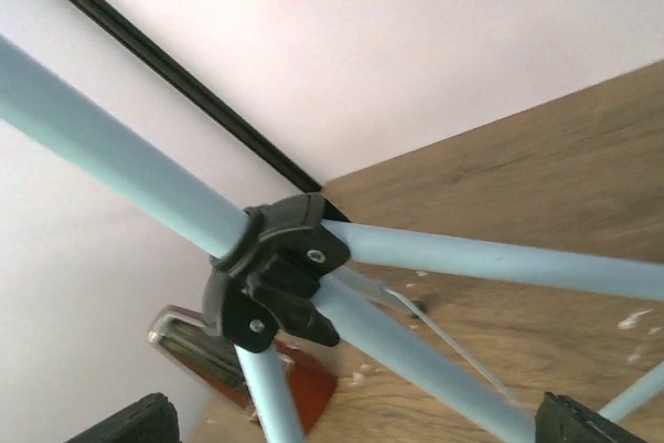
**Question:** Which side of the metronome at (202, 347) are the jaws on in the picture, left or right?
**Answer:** right

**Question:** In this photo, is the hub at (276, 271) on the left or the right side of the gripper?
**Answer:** left

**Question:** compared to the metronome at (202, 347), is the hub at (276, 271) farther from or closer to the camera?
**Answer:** closer

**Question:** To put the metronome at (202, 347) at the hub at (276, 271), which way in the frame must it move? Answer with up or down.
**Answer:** up

